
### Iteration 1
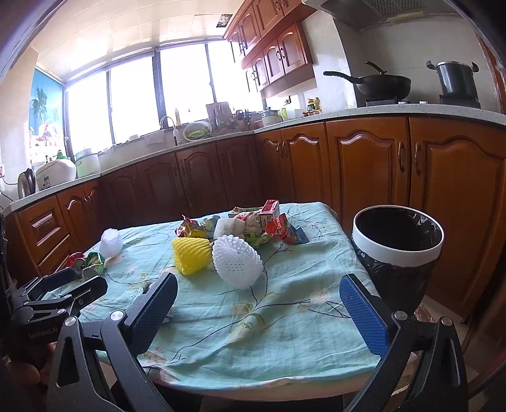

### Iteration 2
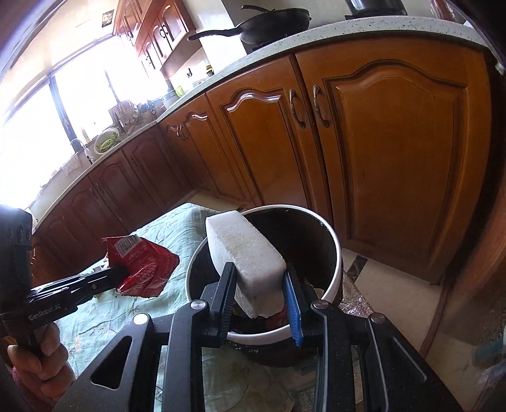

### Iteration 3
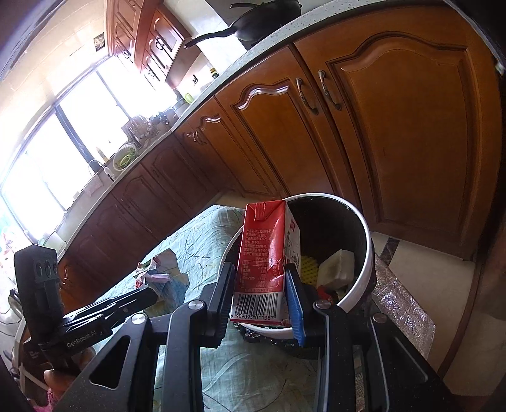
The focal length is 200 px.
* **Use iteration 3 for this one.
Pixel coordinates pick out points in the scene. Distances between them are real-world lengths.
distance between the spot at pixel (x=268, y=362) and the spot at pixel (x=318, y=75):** 56 cm
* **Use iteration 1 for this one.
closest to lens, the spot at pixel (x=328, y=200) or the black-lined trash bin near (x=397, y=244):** the black-lined trash bin near (x=397, y=244)
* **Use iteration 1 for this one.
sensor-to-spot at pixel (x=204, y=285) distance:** 30 cm
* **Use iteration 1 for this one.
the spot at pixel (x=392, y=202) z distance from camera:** 65 cm
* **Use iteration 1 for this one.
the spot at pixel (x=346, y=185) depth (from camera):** 88 cm
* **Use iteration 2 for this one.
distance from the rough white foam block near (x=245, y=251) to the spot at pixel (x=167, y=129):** 146 cm
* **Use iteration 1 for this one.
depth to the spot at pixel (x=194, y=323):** 23 cm
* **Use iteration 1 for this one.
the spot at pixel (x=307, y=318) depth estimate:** 21 cm
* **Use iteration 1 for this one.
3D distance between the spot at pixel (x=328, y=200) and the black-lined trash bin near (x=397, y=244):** 68 cm
